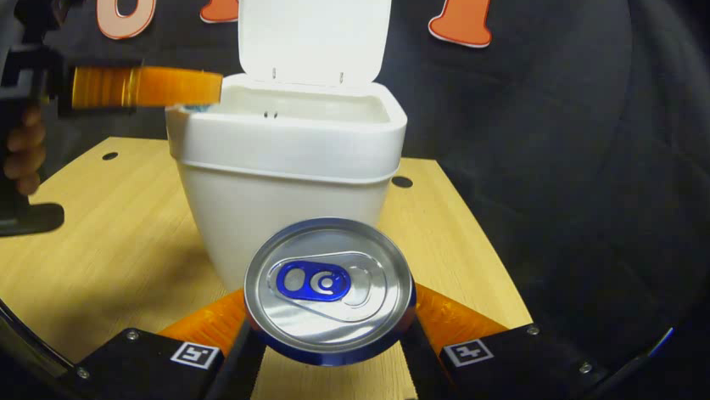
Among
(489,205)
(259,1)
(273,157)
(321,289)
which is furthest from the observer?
(489,205)

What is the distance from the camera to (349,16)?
0.240 metres

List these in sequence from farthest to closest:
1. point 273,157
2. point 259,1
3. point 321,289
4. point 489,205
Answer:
1. point 489,205
2. point 259,1
3. point 273,157
4. point 321,289

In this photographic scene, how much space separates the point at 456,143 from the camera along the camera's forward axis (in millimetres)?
629

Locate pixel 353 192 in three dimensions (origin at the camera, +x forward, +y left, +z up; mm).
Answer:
(175, 1, 5)

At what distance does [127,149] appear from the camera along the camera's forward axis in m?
0.550

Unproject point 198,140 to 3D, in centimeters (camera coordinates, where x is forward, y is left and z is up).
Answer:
(14.4, 9.7, 4.0)

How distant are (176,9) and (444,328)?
2.259 ft

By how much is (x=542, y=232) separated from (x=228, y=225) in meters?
0.714

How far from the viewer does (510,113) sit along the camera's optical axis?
1.762 feet

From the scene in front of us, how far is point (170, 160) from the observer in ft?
1.809

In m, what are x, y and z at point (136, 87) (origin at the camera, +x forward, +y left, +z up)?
(0.081, 0.096, 0.053)

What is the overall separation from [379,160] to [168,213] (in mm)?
448

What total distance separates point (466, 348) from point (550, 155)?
0.660m

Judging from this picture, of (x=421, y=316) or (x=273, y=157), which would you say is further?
(x=273, y=157)

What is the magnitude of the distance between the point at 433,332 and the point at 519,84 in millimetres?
626

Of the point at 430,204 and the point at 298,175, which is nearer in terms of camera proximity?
the point at 298,175

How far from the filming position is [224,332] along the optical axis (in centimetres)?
9.1

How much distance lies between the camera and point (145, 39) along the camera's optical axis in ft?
1.230

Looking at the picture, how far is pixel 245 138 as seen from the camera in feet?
0.473

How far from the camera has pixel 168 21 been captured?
0.354m

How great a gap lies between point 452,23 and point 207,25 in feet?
1.649

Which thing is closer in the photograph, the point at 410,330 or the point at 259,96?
the point at 410,330
